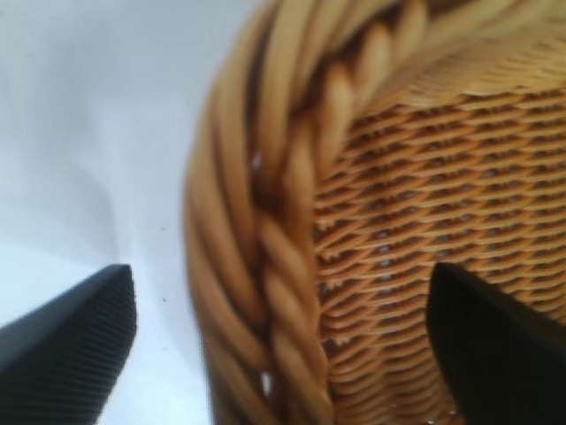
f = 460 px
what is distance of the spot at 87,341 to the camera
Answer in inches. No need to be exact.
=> 4 inches
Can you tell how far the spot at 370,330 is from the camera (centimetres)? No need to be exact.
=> 15 centimetres
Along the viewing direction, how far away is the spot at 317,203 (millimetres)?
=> 138 millimetres
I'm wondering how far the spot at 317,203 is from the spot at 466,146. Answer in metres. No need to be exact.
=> 0.05 metres
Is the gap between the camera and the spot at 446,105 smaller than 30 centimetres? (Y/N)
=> Y
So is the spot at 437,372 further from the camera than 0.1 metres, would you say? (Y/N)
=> Y
